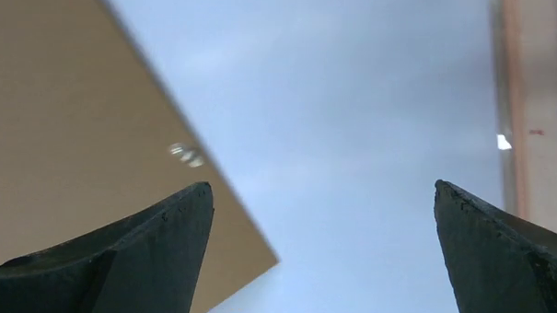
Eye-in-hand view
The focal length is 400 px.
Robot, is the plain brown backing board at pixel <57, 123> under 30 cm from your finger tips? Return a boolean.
True
